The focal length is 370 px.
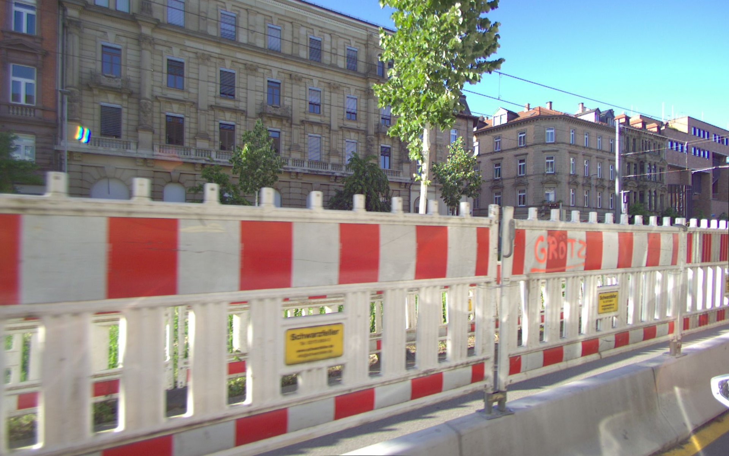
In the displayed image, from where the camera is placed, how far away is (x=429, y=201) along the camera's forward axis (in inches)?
1416

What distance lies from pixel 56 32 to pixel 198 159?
26672 millimetres

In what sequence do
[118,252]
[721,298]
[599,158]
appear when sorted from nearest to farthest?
1. [721,298]
2. [118,252]
3. [599,158]

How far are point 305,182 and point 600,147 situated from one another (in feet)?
139

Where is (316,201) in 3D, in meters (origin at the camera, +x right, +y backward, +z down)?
(-4.13, -30.62, -2.27)

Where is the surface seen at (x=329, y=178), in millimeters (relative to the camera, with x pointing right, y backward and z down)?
(-3106, -30551, -4118)

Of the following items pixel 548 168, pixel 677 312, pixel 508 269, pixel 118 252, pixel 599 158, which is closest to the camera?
pixel 508 269

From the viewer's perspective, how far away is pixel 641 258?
9.44ft

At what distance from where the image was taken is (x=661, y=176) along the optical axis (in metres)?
59.4

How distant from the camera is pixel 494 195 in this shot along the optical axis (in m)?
52.2

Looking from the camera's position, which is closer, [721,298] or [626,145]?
[721,298]

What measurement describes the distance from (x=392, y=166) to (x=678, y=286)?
30520mm

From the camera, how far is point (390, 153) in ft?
111

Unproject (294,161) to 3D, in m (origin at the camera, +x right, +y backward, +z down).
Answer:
(-5.64, -28.73, -5.11)

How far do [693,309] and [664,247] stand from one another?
35.2 inches

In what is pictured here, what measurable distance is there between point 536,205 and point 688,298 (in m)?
47.1

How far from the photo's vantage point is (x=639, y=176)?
178ft

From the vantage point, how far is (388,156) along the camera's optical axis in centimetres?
3407

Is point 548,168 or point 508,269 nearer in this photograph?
point 508,269

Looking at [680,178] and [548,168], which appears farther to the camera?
[680,178]

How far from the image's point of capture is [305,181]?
97.5 feet

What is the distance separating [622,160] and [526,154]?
59.1 feet

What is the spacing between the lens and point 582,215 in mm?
48549
